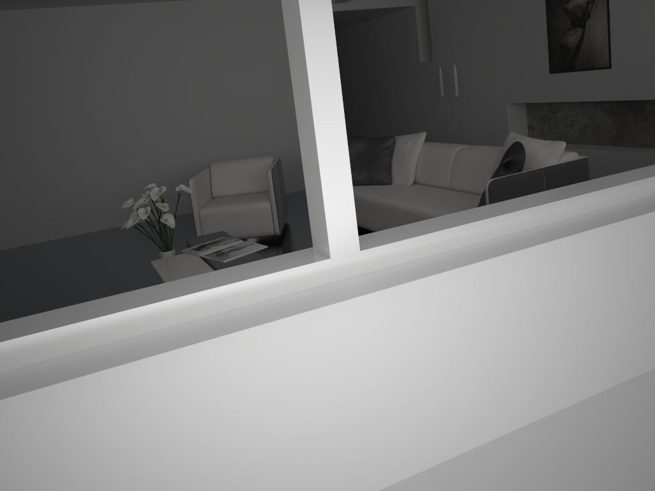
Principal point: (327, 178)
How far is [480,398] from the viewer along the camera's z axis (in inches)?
78.9

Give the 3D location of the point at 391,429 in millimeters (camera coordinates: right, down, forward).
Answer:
(213, 834, 1864)

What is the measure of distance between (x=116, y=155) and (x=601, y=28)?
524 centimetres

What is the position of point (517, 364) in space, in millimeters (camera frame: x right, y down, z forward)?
(697, 684, 2062)

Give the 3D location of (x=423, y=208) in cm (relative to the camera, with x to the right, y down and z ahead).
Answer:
(69, 22, 408)

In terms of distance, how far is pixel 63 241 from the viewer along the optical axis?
6133mm

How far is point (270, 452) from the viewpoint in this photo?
1693mm

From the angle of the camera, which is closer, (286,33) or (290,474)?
(286,33)

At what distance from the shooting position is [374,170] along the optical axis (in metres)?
5.15

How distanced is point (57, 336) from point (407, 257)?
2.67ft

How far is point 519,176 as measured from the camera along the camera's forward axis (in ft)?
11.4

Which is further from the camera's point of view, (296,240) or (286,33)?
(296,240)

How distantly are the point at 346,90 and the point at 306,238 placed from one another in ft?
18.6

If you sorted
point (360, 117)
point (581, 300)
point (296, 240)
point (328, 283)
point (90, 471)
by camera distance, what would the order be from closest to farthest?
1. point (328, 283)
2. point (90, 471)
3. point (581, 300)
4. point (296, 240)
5. point (360, 117)

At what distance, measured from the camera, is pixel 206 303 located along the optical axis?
124 centimetres

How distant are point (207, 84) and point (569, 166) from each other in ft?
14.7

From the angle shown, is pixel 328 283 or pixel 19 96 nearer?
pixel 328 283

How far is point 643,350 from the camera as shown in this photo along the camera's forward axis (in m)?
2.34

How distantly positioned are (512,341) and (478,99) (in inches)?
209

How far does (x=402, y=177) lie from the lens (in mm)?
5045

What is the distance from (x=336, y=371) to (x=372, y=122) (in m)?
8.02

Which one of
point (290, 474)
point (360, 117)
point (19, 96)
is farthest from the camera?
point (360, 117)

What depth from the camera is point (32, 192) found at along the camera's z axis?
20.2 ft
